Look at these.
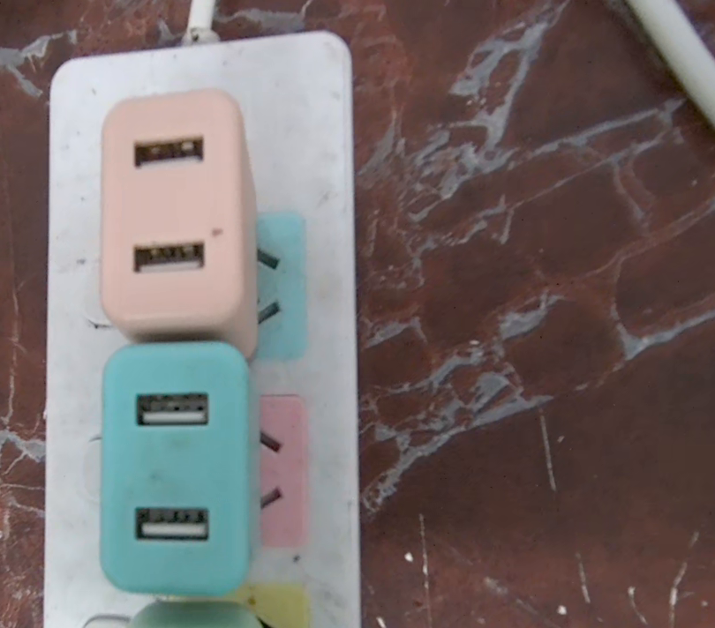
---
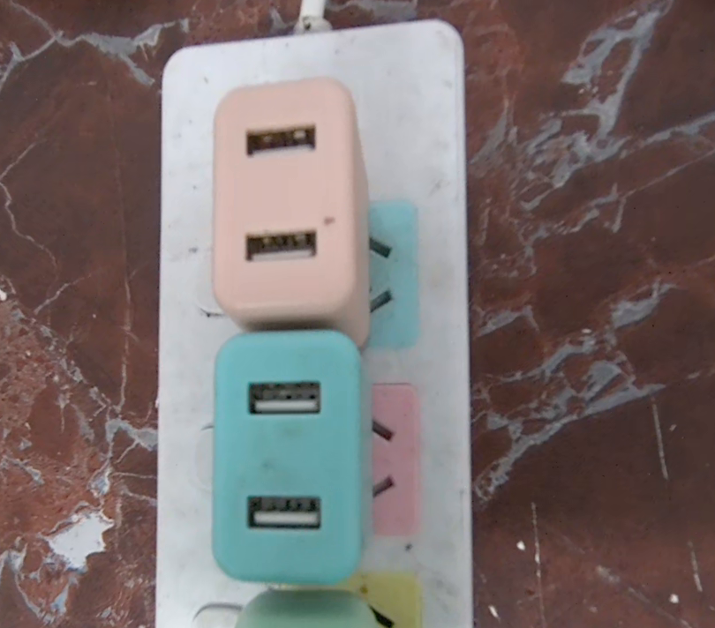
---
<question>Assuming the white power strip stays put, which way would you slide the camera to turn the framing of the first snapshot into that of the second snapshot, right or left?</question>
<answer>left</answer>
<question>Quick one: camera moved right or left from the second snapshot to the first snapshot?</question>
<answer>right</answer>
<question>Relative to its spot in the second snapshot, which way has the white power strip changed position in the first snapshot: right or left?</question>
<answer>left</answer>
